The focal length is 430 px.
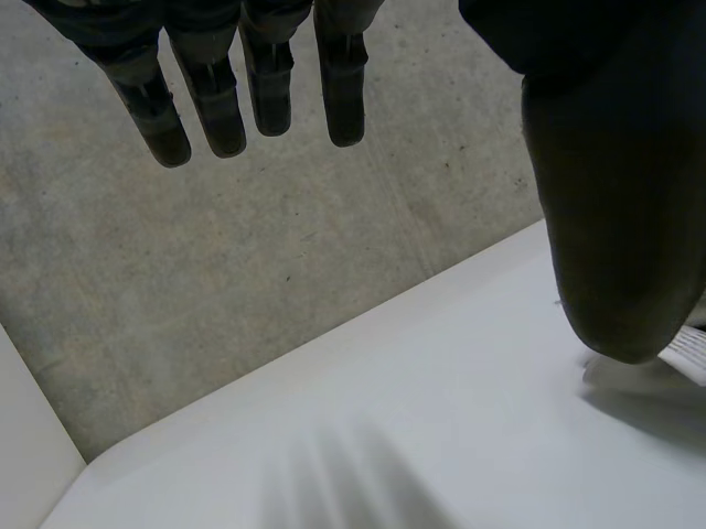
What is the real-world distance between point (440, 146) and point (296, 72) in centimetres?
25.0

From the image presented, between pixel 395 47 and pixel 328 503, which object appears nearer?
pixel 328 503

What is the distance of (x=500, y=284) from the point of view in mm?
524

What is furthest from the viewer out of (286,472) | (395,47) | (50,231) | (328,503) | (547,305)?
(395,47)

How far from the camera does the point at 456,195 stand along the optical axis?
705 millimetres

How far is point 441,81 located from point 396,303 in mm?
364

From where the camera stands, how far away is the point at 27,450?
48.3 centimetres

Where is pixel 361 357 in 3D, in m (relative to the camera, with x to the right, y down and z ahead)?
(0.008, 0.103, 0.498)

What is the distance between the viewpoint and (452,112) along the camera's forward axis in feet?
2.288

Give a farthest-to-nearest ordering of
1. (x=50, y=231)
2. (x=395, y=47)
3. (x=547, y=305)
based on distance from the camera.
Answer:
(x=395, y=47)
(x=50, y=231)
(x=547, y=305)

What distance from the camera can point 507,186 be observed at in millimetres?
727

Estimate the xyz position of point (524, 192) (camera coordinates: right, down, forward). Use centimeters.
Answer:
(29.0, -12.9, 73.5)

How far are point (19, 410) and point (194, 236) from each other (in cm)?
29.1

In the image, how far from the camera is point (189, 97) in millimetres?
601

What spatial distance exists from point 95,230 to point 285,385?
0.336 m

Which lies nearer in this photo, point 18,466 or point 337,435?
point 337,435

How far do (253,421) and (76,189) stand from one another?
39.6 centimetres

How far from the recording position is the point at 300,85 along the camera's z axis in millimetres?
638

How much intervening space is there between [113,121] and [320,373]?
0.438 m

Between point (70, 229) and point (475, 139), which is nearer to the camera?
point (70, 229)

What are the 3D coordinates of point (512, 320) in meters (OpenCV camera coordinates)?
(0.153, 0.050, 0.418)

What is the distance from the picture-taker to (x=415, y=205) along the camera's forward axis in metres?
0.690

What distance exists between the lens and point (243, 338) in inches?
25.03
